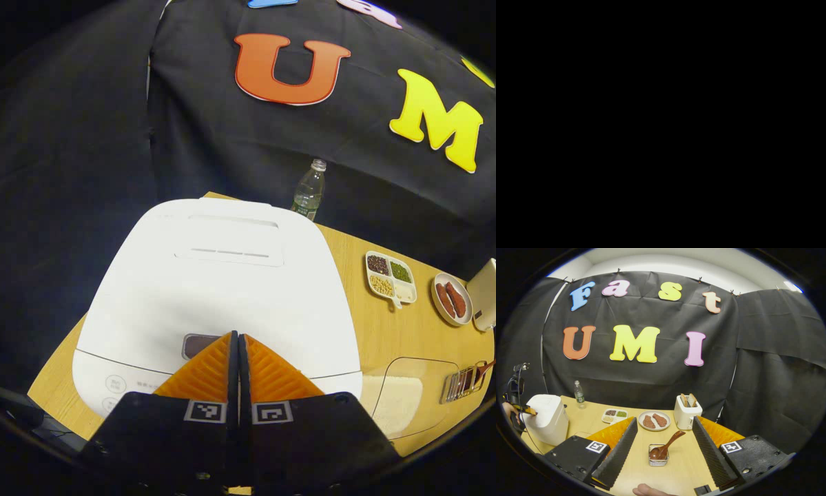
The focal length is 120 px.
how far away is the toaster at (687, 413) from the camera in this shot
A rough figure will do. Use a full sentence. The toaster at (687, 413) has a depth from the camera of 0.56 metres.
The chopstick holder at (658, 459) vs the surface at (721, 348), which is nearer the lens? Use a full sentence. The nearer to the camera, of the chopstick holder at (658, 459) and the surface at (721, 348), is the chopstick holder at (658, 459).
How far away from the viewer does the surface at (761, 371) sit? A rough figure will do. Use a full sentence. Seen from the camera, the surface at (761, 371) lies at a depth of 0.64 metres.
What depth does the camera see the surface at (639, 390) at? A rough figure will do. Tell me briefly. The camera depth at the surface at (639, 390) is 0.88 metres.
